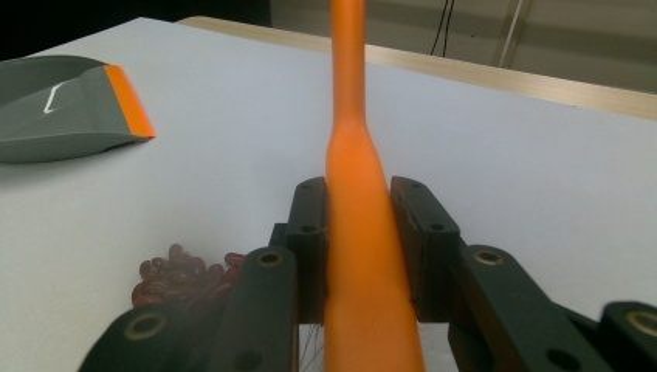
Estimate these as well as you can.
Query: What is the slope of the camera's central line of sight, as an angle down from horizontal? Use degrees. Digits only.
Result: 43
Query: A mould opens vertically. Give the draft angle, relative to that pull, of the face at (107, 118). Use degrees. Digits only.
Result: 83
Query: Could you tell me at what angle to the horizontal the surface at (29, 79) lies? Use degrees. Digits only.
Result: 28
